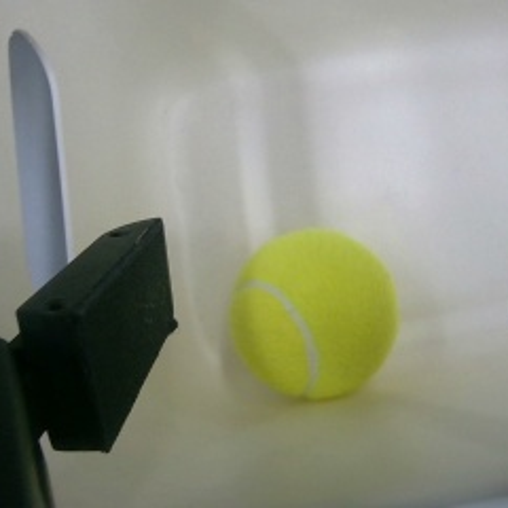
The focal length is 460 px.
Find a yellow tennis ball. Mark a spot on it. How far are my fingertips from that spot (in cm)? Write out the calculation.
Where the fingertips would meet: at (346, 280), depth ≈ 11.2 cm
Yellow tennis ball: at (314, 314), depth ≈ 18.8 cm
Forward = object depth - fingertip depth = 18.8 - 11.2 = 7.6 cm
Right of the fingertips ≈ -0.7 cm
Down from the fingertips ≈ 1.8 cm
Distance = √(forward² + right² + down²) = √(7.6² + (-0.7)² + 1.8²) = 7.8 cm
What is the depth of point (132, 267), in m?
0.08
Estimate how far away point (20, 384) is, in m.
0.06
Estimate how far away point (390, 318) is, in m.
0.20
